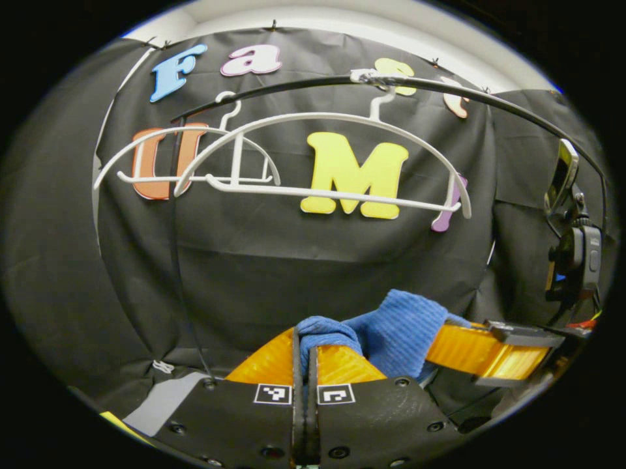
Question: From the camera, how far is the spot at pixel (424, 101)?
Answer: 546 mm.

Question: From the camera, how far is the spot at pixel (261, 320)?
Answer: 693 mm.

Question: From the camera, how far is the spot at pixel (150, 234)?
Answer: 542 mm.

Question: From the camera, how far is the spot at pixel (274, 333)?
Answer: 722 mm.

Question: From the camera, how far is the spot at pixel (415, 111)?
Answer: 571 mm.

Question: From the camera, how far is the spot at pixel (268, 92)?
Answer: 218 mm.

